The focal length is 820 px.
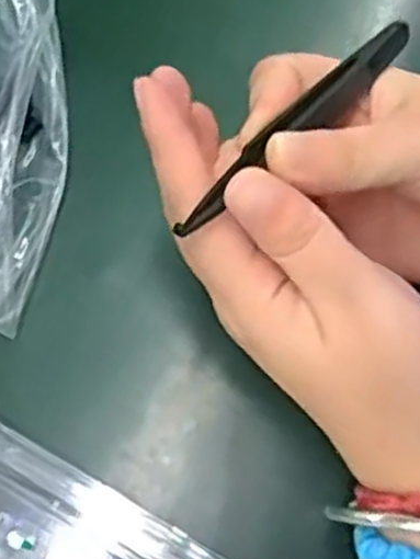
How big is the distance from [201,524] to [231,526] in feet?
0.034

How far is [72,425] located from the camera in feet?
0.996

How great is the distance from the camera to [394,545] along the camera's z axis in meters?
0.246

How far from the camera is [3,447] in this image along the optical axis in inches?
10.96

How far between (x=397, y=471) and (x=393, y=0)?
0.212 m

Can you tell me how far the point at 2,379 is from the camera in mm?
307

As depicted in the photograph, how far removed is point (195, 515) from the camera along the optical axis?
302mm

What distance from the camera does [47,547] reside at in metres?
0.269

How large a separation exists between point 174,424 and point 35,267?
79 millimetres

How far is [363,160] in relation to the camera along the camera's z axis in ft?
0.782

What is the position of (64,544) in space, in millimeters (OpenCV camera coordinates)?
(-46, 80, 270)

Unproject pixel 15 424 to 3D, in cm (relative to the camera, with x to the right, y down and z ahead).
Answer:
(-7.0, 5.1, 30.2)

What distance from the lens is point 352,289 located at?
229mm

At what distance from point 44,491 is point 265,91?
146mm

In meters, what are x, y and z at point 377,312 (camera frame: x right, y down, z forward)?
(0.044, 0.007, 0.231)

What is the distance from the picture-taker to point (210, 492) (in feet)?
1.001
